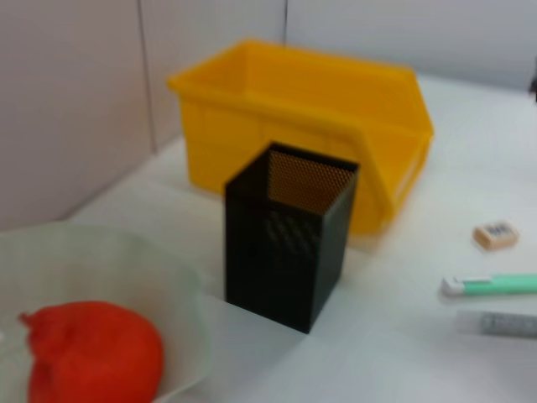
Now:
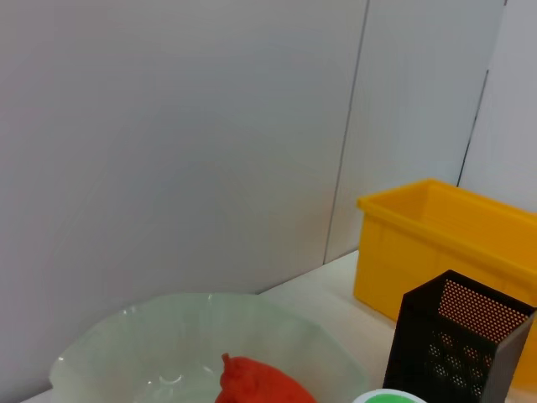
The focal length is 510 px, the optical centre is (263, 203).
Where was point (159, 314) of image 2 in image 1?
out of view
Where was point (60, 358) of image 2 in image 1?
out of view
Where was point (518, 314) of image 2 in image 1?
[343, 171]
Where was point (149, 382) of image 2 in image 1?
out of view
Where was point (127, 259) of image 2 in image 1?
out of view
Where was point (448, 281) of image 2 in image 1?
[273, 153]
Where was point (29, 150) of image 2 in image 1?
out of view
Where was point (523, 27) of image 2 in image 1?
out of view
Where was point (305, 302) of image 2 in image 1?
[139, 203]
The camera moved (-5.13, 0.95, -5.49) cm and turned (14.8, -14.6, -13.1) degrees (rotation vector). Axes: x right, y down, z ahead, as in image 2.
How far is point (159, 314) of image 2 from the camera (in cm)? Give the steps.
In image 1: out of view, so can't triangulate
Depth ≈ 42.5 cm
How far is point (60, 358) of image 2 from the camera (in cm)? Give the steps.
In image 1: out of view, so can't triangulate
Depth ≈ 35.5 cm
